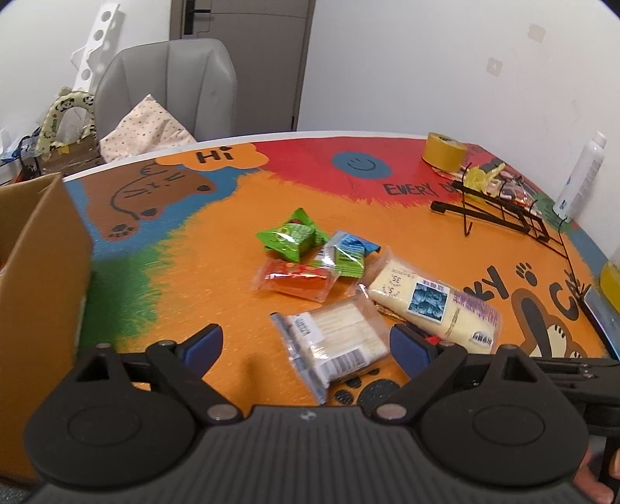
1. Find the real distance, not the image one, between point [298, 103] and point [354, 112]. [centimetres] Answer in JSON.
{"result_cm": 68.7}
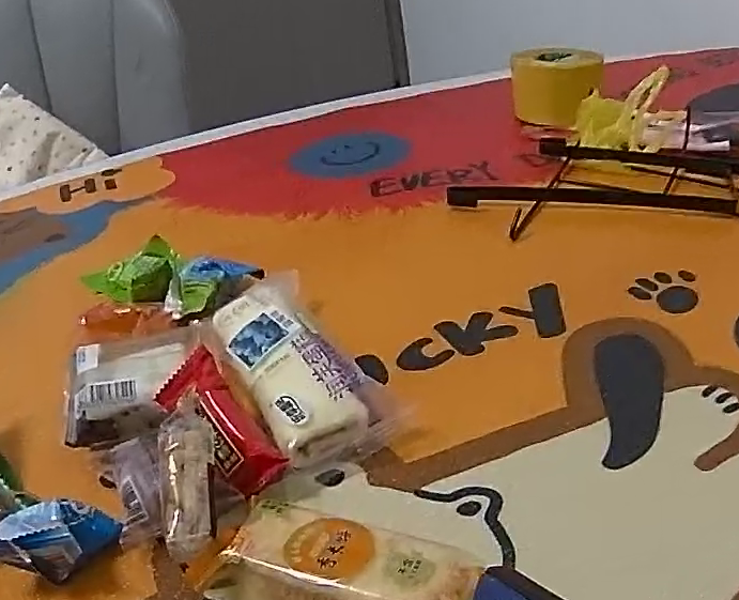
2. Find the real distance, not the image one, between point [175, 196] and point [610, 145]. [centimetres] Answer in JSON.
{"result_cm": 33.0}
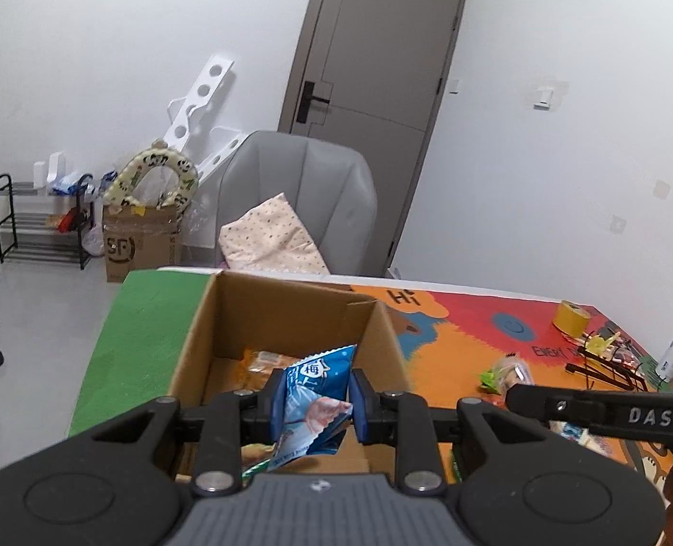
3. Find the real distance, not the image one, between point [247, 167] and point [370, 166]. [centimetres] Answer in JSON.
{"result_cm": 116.8}
